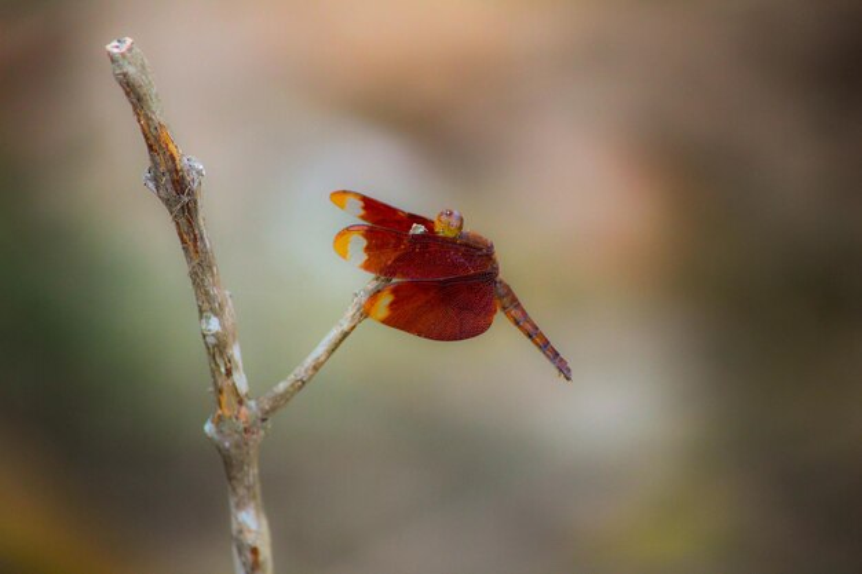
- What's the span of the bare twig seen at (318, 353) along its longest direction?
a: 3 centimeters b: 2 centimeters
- a
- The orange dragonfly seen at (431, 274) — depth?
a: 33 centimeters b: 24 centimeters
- b
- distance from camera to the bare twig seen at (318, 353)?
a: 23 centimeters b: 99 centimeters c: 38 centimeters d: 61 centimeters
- a
